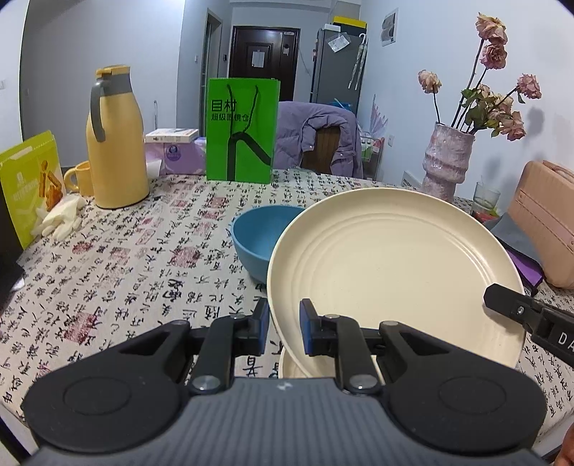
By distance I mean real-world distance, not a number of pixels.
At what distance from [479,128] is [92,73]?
11.721 ft

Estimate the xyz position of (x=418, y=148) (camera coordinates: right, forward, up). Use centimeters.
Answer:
(83.6, 147.7, 56.6)

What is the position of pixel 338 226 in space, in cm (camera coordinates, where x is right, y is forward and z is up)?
(4.2, 21.4, 1.0)

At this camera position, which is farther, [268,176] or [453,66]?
[453,66]

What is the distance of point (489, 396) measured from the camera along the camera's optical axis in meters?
0.041

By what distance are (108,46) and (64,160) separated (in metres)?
1.616

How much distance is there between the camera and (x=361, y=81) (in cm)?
266.6

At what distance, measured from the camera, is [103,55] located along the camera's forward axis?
197.1 centimetres

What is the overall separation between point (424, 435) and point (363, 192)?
8.01 inches

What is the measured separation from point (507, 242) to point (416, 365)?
0.608 m

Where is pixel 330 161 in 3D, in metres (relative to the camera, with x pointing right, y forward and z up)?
(0.223, 1.299, 0.384)

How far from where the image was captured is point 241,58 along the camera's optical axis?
396.0cm

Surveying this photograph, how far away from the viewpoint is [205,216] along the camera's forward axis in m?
0.517

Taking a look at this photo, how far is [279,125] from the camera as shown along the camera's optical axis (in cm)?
123.8

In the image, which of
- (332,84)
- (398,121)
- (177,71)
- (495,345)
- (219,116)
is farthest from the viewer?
(332,84)

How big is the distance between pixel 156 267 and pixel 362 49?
127.13 inches

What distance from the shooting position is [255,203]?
23.11 inches

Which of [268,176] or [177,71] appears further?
[177,71]

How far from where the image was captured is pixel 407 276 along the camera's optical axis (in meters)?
0.189

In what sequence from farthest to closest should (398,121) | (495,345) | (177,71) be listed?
(177,71) → (398,121) → (495,345)

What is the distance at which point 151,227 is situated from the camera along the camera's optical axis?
45.8cm

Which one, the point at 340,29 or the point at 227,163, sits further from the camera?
the point at 340,29

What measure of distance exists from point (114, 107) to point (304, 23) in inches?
186.66
